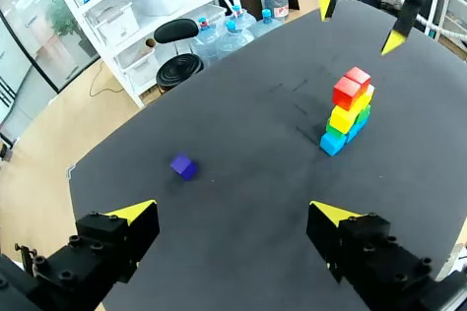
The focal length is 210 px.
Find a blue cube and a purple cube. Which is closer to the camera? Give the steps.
Blue cube: pixel (332, 144), depth ≈ 29.8 cm
Purple cube: pixel (185, 167), depth ≈ 33.0 cm
Depths: 29.8 < 33.0
Closer: blue cube
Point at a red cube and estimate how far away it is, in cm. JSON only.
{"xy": [347, 90], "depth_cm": 24.1}
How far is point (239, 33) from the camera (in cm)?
122.9
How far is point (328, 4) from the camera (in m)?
0.217
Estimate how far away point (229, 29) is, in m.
1.202
